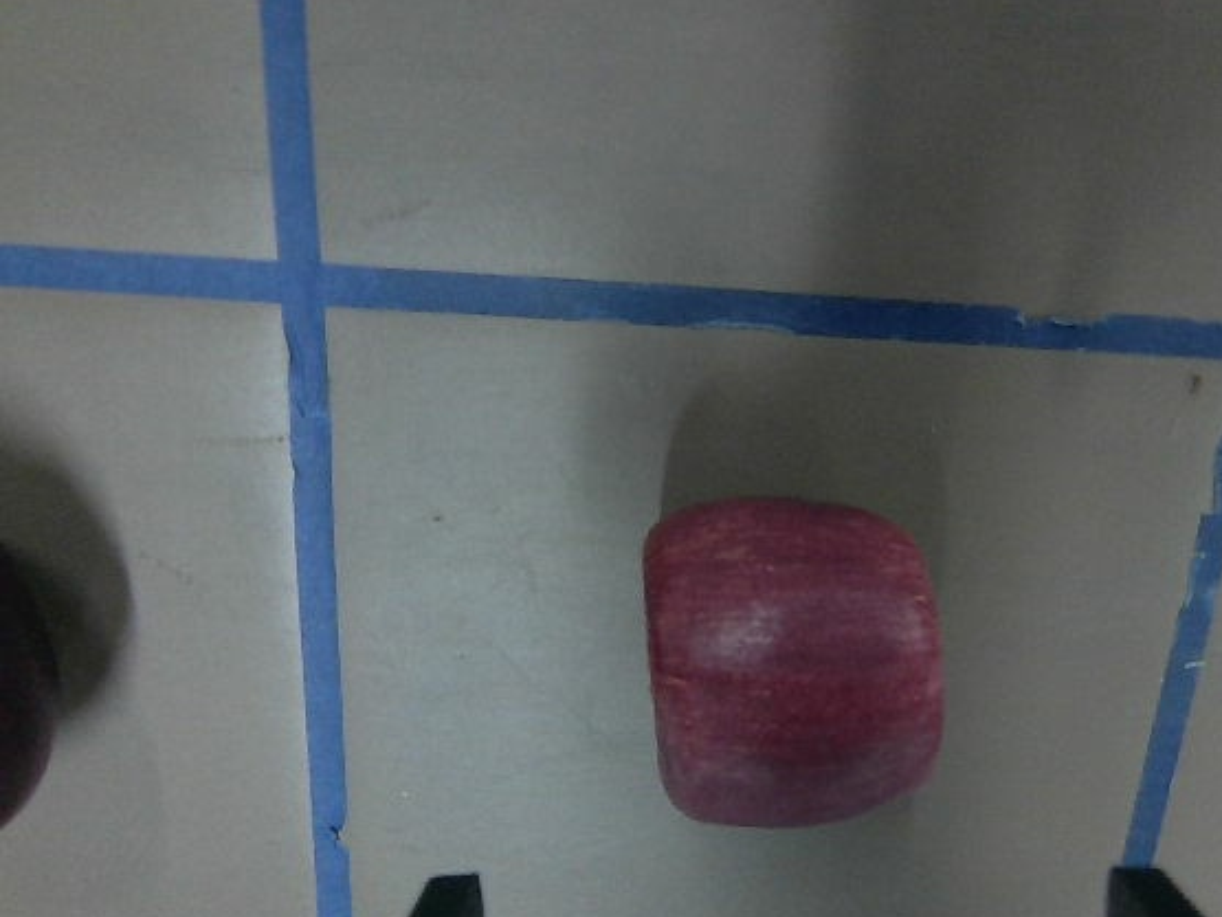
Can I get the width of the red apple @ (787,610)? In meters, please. About 0.062 meters.
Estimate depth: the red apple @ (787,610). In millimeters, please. About 212 millimeters.
